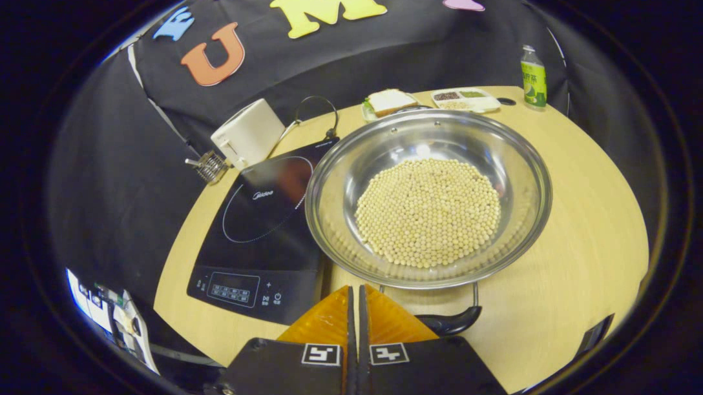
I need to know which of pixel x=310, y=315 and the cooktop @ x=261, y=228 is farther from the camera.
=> the cooktop @ x=261, y=228
